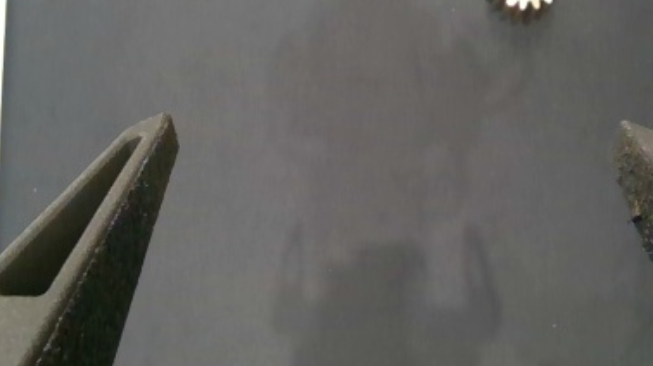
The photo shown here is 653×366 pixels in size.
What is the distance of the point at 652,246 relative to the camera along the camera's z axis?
4.19 inches

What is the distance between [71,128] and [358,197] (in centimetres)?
19.5

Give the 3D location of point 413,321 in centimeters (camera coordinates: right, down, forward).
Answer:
(5.3, 8.4, 34.3)

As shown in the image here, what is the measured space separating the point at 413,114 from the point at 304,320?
144 mm

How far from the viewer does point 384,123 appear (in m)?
0.353

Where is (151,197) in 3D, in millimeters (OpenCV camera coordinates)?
(-34, 3, 110)

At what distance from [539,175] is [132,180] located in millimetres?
292

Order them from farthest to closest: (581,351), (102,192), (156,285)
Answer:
(156,285)
(581,351)
(102,192)

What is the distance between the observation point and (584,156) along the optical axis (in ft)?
1.108

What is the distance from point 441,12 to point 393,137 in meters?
0.087

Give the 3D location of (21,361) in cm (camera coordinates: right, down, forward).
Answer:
(-3.6, 2.1, 6.9)

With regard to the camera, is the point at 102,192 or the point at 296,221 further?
the point at 296,221

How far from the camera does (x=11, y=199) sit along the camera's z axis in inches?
14.81

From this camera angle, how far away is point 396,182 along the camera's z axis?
350mm

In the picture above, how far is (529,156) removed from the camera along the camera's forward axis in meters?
0.341

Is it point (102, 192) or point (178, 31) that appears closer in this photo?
point (102, 192)

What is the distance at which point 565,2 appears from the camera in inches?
13.58

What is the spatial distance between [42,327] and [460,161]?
11.81 inches

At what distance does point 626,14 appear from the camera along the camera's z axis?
0.340m

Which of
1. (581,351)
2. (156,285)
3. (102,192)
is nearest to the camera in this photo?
(102,192)

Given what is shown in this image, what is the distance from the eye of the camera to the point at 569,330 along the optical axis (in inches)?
13.08

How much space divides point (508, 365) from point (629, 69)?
196 millimetres

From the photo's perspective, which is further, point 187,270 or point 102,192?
point 187,270
